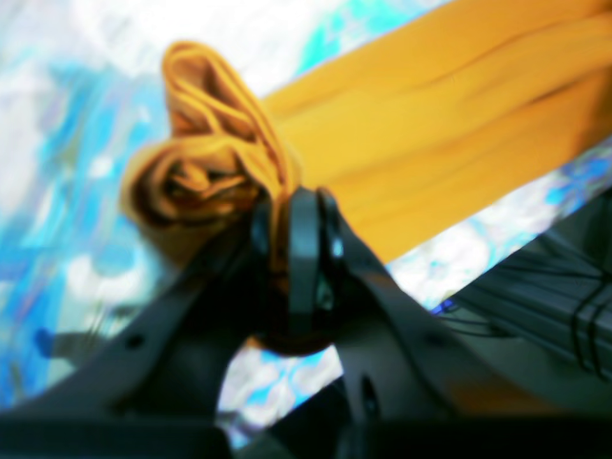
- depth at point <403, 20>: 21 cm.
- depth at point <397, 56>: 21 cm.
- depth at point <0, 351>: 18 cm.
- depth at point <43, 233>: 18 cm.
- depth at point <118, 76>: 17 cm.
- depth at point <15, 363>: 18 cm.
